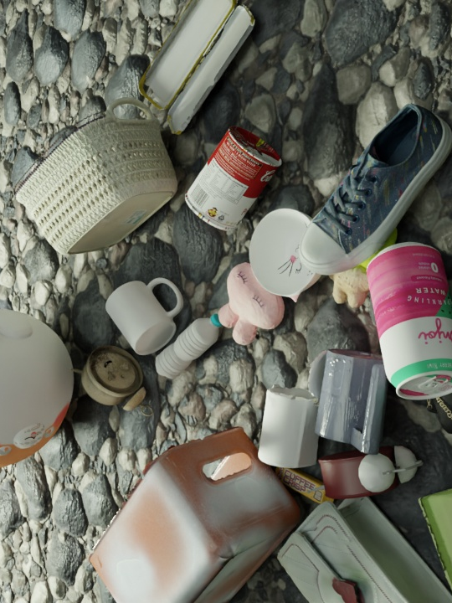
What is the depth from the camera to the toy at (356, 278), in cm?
96.2
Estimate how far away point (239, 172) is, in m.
1.018
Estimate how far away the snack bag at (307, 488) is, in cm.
103.0
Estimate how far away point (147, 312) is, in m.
1.149
